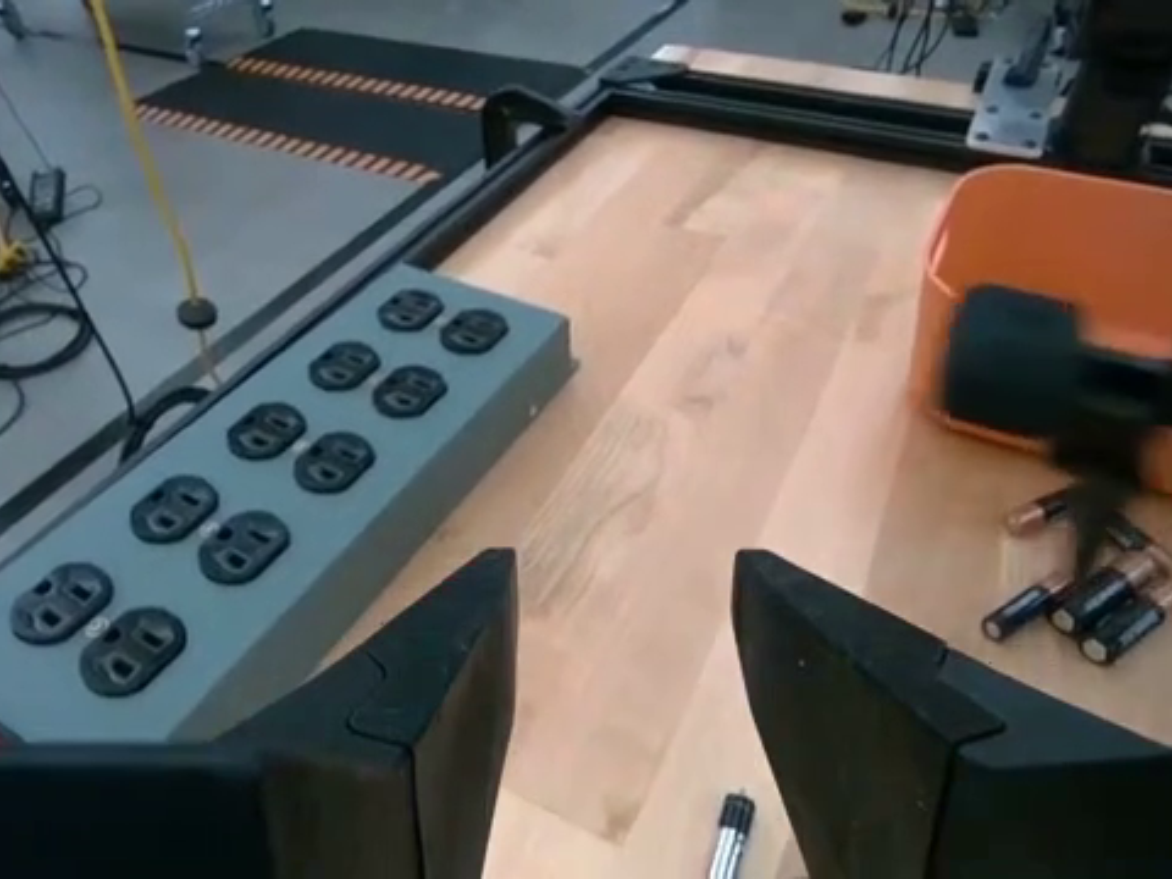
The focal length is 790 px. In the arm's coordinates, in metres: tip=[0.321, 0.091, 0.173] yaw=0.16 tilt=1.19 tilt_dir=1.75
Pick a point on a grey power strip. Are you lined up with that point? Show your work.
Grey power strip: at (128, 638)
Where the gripper would land if it went straight down: below the image
Gap right in the image ≈ -0.164 m
Gap up in the image ≈ 0.086 m
Image right, in the arm's axes = (cos(yaw), sin(yaw)) = (cos(0.16), sin(0.16)) = (0.987, 0.159)
Image up, in the arm's axes = (-sin(yaw), cos(yaw)) = (-0.159, 0.987)
Move = gap right · image right + gap up · image up = -0.164 · (0.987, 0.159) + 0.086 · (-0.159, 0.987) = (-0.176, 0.059) m
Goal = tip + move = (0.321, 0.091) + (-0.176, 0.059) = (0.145, 0.150) m
Distance to move = √((-0.176)² + 0.059²) = 0.186 m
Lined up (within 0.02 m)? 0.186 ≥ 0.02, so no
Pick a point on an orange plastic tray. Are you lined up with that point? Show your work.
Orange plastic tray: at (1126, 247)
Where the gripper would land if it went straight down: below the image
Gap right in the image ≈ 0.269 m
Gap up in the image ≈ 0.295 m
Image right, in the arm's axes = (cos(yaw), sin(yaw)) = (cos(0.16), sin(0.16)) = (0.987, 0.159)
Image up, in the arm's axes = (-sin(yaw), cos(yaw)) = (-0.159, 0.987)
Move = gap right · image right + gap up · image up = 0.269 · (0.987, 0.159) + 0.295 · (-0.159, 0.987) = (0.219, 0.334) m
Goal = tip + move = (0.321, 0.091) + (0.219, 0.334) = (0.540, 0.425) m
Distance to move = √(0.219² + 0.334²) = 0.399 m
Lined up (within 0.02 m)? 0.399 ≥ 0.02, so no
